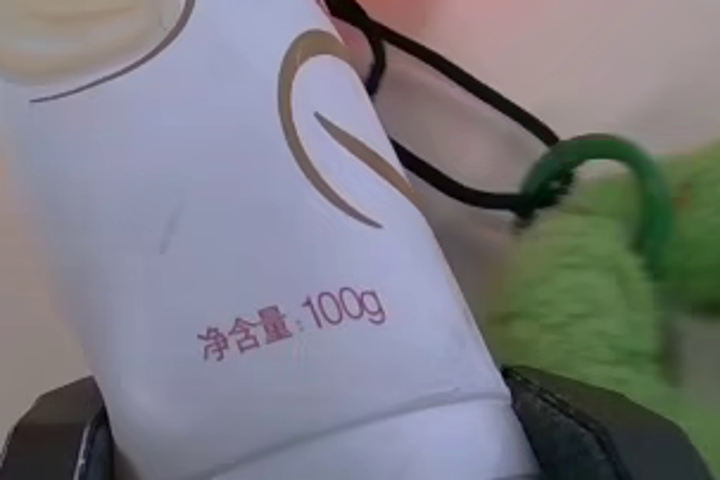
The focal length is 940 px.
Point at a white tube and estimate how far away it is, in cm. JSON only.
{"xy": [321, 445], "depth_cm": 7.6}
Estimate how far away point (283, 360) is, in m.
0.08
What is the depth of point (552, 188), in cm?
12.6
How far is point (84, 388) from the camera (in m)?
0.09
